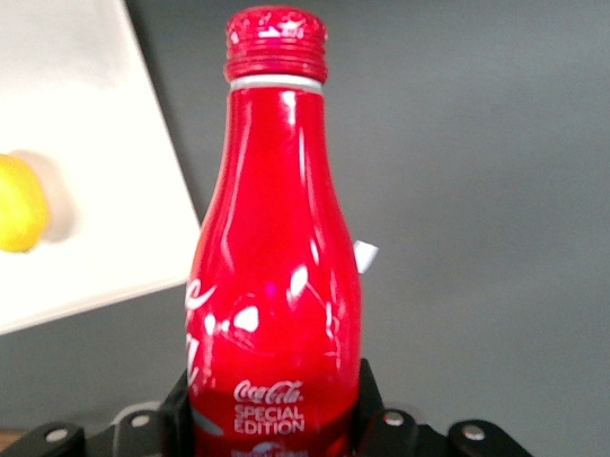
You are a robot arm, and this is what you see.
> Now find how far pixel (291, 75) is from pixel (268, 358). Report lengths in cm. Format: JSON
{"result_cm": 6.9}
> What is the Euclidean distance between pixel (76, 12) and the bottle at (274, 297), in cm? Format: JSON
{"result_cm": 33.0}
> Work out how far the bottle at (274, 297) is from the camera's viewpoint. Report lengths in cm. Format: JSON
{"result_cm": 10.2}
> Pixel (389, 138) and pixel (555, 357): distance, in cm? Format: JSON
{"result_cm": 30.3}
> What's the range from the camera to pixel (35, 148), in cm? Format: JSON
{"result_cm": 34.4}
